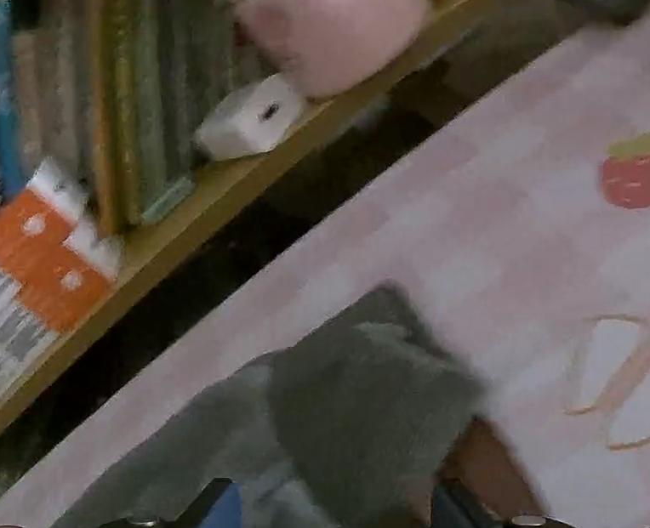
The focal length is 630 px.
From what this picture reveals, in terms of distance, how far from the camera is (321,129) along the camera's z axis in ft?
1.078

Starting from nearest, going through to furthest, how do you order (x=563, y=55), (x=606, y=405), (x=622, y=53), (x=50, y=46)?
(x=606, y=405) < (x=622, y=53) < (x=563, y=55) < (x=50, y=46)

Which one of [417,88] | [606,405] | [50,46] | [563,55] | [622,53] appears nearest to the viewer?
[606,405]

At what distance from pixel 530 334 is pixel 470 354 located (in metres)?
0.022

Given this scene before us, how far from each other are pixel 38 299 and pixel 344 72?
0.225 meters

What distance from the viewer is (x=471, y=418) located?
177 millimetres

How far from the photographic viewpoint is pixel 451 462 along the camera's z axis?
17.0 centimetres

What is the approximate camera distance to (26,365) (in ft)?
1.257

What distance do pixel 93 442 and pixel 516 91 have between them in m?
0.297

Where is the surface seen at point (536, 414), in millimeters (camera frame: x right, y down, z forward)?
(59, 41, 166)

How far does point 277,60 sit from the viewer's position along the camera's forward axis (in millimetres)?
321

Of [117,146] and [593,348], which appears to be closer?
[593,348]

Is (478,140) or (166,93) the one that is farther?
(166,93)

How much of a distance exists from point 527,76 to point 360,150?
245 mm

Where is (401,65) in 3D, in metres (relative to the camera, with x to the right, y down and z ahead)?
(0.038, -0.102, 0.310)

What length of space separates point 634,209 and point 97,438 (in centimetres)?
30.2

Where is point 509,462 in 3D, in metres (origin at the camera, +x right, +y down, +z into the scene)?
(0.050, 0.053, 0.161)

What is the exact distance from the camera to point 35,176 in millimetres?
343

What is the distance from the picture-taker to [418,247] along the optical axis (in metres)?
0.257

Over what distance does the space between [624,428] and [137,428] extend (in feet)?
0.816

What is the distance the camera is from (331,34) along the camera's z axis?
29.3 cm

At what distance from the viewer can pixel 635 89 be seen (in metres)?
0.231

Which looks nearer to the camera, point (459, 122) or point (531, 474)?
point (531, 474)
